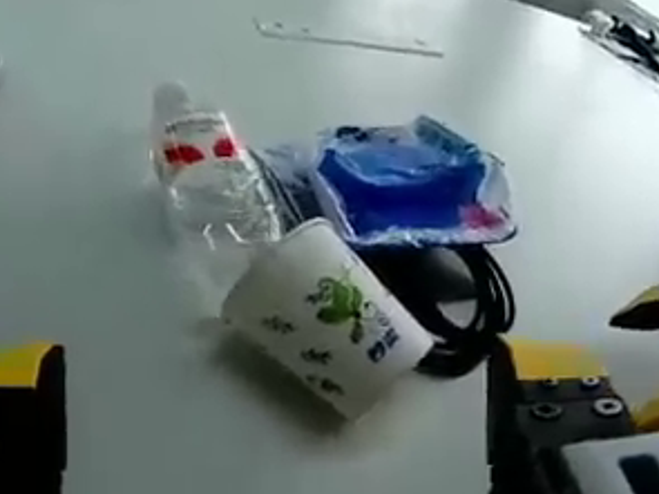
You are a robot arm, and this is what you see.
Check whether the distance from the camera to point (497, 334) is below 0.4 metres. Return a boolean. true
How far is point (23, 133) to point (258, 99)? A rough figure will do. Straight line: 0.21 metres.
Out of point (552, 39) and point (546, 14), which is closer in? Point (552, 39).
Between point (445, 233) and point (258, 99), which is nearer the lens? It looks like point (445, 233) is nearer.
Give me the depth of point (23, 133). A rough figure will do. Around 0.29 metres.
